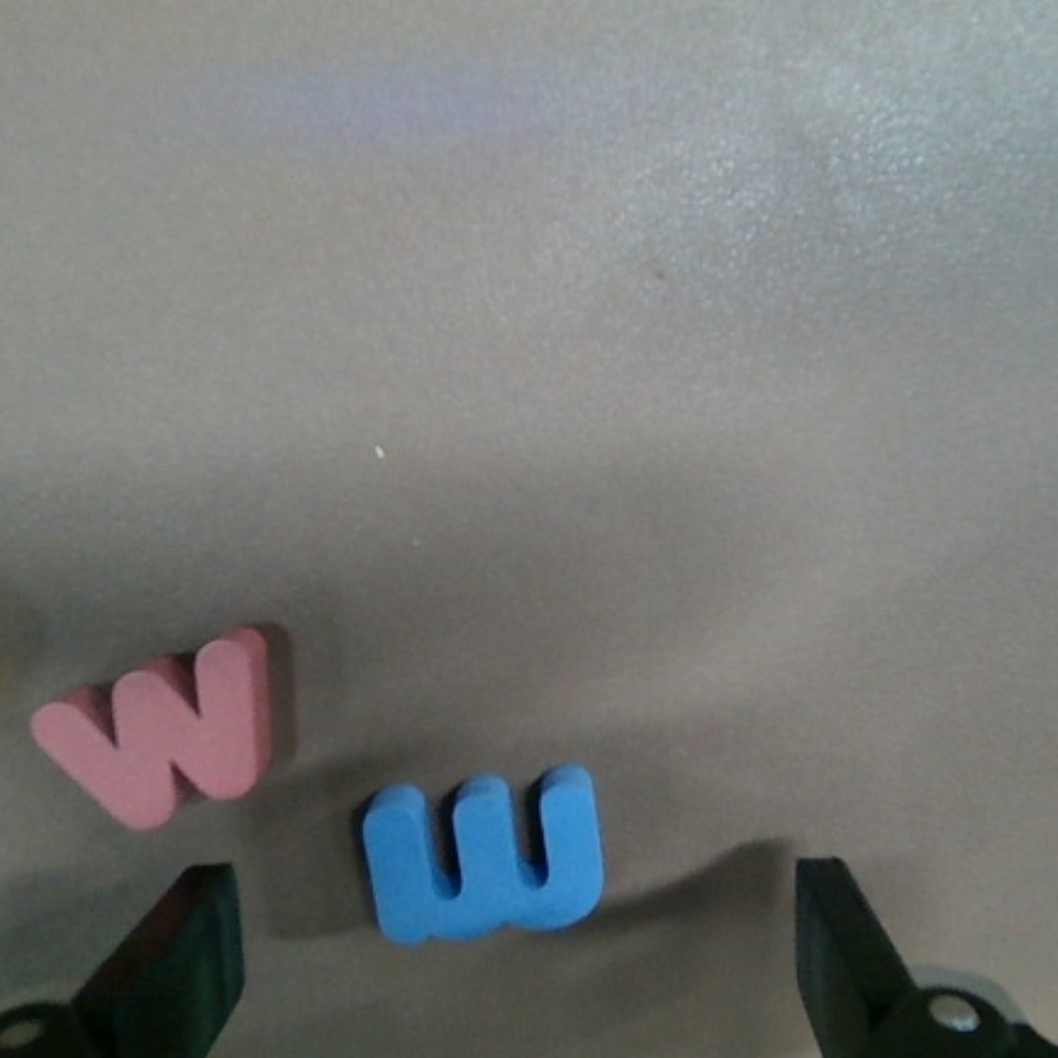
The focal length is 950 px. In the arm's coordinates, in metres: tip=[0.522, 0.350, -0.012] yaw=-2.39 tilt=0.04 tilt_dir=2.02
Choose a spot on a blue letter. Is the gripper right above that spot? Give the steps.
Blue letter: at (481, 852)
Where the gripper would land: (520, 873)
Offset right in the image ≈ -0.005 m
Offset up in the image ≈ 0.013 m
Image right, in the arm's axes = (cos(yaw), sin(yaw)) = (cos(-2.39), sin(-2.39)) = (-0.731, -0.683)
Image up, in the arm's axes = (-sin(yaw), cos(yaw)) = (0.683, -0.731)
Move = offset right × image right + offset up × image up = -0.005 × (-0.731, -0.683) + 0.013 × (0.683, -0.731) = (0.013, -0.006) m
Goal = tip + move = (0.522, 0.350) + (0.013, -0.006) = (0.535, 0.344) m
Length of the move = √(0.013² + (-0.006)²) = 0.014 m
Lined up (within 0.02 m)? 0.014 < 0.02, so yes
